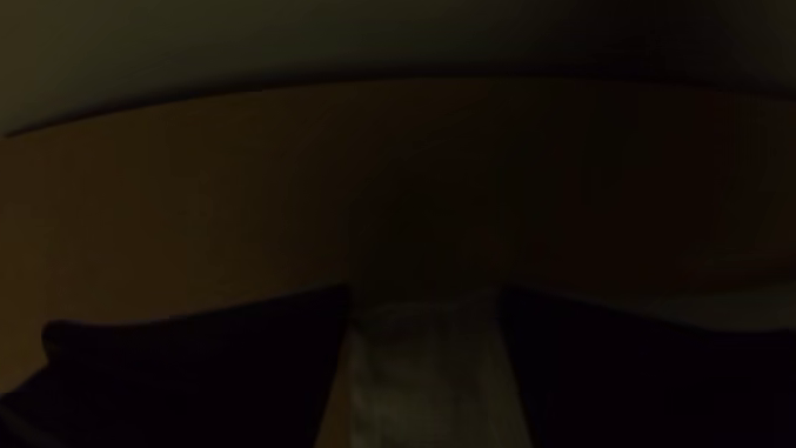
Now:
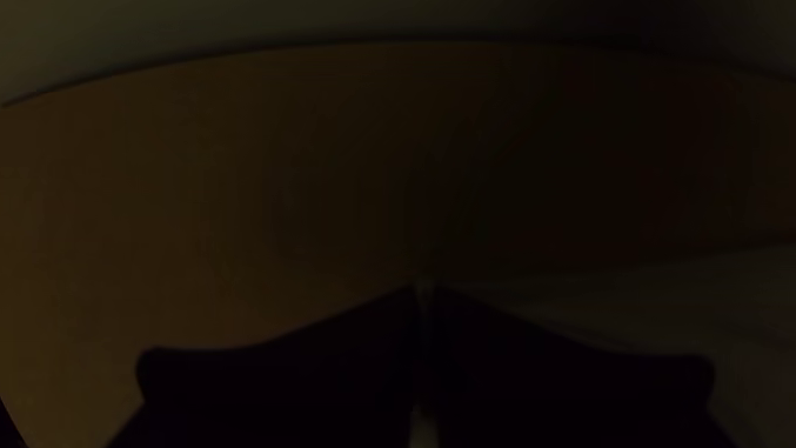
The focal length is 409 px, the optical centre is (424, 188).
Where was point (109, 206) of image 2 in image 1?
[111, 252]
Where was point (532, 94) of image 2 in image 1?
[546, 135]
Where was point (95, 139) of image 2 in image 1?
[95, 180]
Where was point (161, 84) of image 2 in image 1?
[159, 123]
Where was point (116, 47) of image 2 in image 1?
[114, 81]
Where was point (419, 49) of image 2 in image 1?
[425, 87]
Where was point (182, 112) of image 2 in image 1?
[181, 155]
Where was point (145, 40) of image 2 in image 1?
[142, 74]
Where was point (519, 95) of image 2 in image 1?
[532, 137]
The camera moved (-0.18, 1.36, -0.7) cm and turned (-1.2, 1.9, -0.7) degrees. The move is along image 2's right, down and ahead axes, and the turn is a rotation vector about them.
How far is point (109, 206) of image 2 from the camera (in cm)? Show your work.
Same point in image 1: (111, 252)
Lens distortion: too large to triangulate
Depth by eye ≈ 12.6 cm
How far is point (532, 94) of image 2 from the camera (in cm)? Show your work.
Same point in image 1: (546, 135)
Lens distortion: small
Without the rotation = (546, 135) rotated by (1.2, -1.9, 0.7) degrees = (532, 128)
Parallax in y = 128 - 94 = 34 px
Pixels from centre = 128 - 188 = -60 px
Depth = (focal length · move down - pixels from centre · move ahead) / parallax = (409 · 1.36 - (-60) · (-0.7)) / 34 = (556.24 - 42) / 34 = 514.24 / 34 = 15.1 cm
